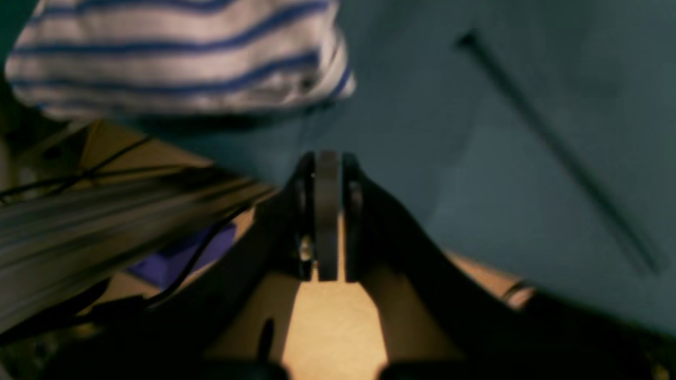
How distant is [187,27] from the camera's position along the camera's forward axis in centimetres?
12.8

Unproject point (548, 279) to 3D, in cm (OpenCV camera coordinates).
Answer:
(10.6, 4.5, 15.0)

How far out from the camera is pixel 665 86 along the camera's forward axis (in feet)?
0.415

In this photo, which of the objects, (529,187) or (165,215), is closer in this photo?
(529,187)

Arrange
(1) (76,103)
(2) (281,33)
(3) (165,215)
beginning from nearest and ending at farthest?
(2) (281,33), (1) (76,103), (3) (165,215)

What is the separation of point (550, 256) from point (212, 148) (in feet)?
0.629

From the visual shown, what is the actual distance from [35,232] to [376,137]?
24.5cm

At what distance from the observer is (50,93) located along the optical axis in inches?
6.14

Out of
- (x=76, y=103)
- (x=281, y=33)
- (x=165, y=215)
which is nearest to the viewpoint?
(x=281, y=33)

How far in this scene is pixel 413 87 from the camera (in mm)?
148

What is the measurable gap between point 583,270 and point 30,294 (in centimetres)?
32.7

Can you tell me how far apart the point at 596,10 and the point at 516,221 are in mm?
98

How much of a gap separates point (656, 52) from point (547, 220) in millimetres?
83

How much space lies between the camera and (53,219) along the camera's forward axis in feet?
0.725

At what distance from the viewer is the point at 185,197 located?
0.321 meters

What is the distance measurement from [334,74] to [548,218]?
0.123 meters

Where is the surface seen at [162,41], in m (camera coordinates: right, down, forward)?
(-0.077, -0.065, 0.130)

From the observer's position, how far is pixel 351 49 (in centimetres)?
15.1

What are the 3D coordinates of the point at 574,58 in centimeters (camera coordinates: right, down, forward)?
(10.5, -5.8, 13.2)

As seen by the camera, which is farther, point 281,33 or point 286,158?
point 286,158

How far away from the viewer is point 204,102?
5.52 inches

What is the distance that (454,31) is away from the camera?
0.459 ft
